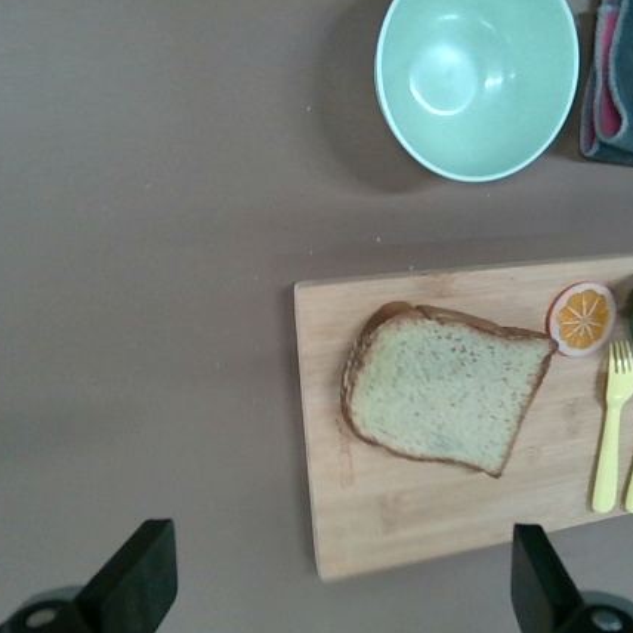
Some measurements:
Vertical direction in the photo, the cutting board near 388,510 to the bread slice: up.
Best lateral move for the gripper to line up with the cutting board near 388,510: right.
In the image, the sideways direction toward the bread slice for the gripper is right.
